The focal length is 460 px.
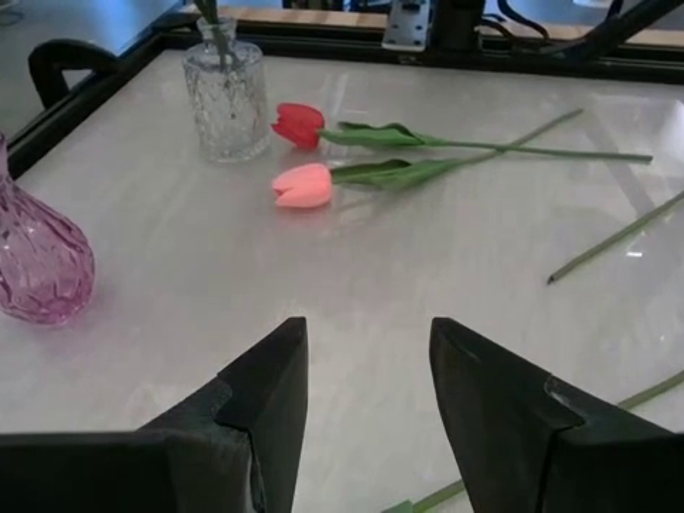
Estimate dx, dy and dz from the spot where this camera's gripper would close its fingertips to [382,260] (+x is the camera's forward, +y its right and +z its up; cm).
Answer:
(20.6, 2.1, 1.8)

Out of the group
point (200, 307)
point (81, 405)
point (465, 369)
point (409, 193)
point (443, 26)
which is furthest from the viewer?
point (443, 26)

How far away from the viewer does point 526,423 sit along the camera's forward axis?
0.065m

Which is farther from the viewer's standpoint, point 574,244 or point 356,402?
point 574,244

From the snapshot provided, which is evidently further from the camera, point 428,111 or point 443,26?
point 443,26

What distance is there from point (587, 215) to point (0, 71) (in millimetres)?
3138

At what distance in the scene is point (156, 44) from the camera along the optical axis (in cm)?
56.9

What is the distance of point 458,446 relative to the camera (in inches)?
3.53

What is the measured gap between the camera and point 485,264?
31.5 cm

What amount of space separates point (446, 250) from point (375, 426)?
141 millimetres

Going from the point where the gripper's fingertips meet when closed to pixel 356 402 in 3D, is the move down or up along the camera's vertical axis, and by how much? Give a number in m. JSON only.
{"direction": "down", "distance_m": 0.056}

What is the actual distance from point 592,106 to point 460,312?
33.1cm

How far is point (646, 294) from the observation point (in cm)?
29.7

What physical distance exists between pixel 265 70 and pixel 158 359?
0.395m

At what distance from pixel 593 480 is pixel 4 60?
11.228 feet

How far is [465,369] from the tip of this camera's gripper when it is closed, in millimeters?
30

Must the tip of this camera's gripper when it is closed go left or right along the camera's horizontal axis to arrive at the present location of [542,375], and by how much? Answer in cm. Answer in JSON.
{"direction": "right", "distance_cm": 2.6}

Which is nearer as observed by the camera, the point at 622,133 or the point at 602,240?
the point at 602,240

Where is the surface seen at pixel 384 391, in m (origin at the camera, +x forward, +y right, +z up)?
(0.245, 0.022, -0.071)

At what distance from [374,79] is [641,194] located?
294 millimetres

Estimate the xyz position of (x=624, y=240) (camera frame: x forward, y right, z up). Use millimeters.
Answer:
(334, 202, 12)

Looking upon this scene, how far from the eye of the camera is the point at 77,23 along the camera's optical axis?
3.018m

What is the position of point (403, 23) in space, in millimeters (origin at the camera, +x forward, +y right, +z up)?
(589, 78, 296)

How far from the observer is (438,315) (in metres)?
0.282

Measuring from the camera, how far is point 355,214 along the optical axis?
351 mm

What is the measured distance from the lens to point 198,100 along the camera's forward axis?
0.376 m

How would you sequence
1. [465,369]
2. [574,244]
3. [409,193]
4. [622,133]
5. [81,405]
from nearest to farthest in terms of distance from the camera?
[465,369] → [81,405] → [574,244] → [409,193] → [622,133]
